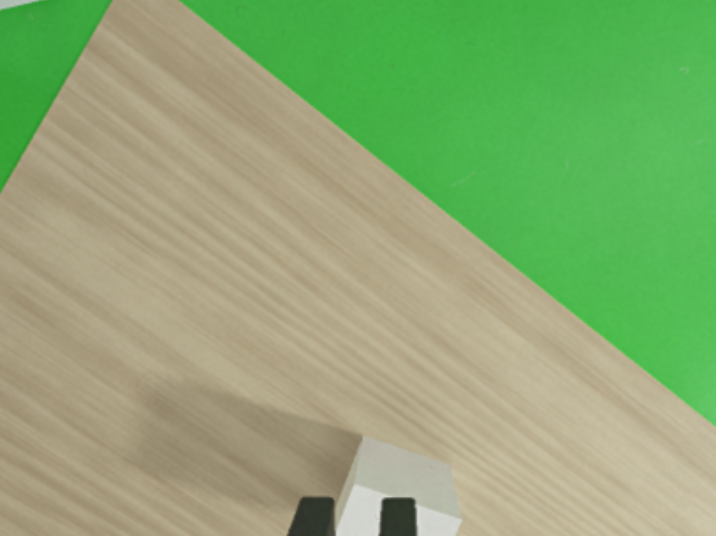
Q: Could you estimate how much farther the spot at pixel (523, 23) is from the camera than the block located at (361, 514) (inches)? Round it.
A: 1 inch more distance.
Q: What's the distance to the spot at pixel (523, 361) from the camera position (inches)? Round it.
A: The camera is 8 inches from the spot at pixel (523, 361).
Q: How far does the spot at pixel (129, 171) lie from the point of view of this shot (inches)? Round it.
A: The depth is 8 inches.
Q: Camera-to-spot at pixel (102, 108) range (inches)? Round it.
A: Close to 8 inches.
Q: What's the distance to the spot at pixel (289, 464) from the camera position (inches)? Round it.
A: I'd say 8 inches.
Q: I want to know how far the spot at pixel (55, 485) is from the camera. Report lengths in inches. Round it.
A: 9 inches.
